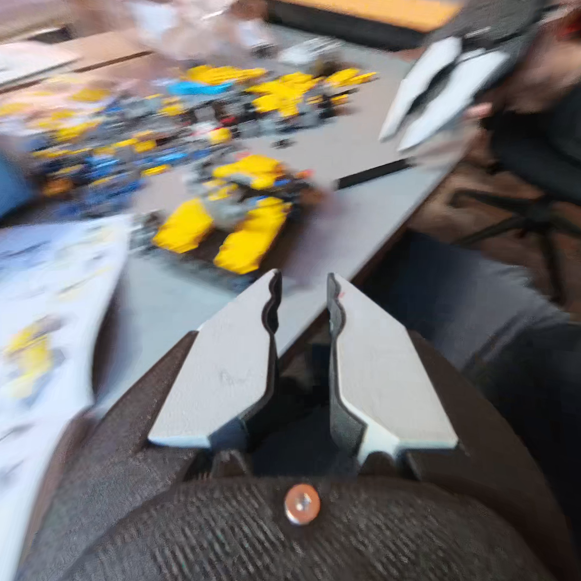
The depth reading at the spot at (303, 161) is 13.4 in.
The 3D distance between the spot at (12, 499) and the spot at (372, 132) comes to 17.8 in.
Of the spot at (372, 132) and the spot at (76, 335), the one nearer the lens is the spot at (76, 335).
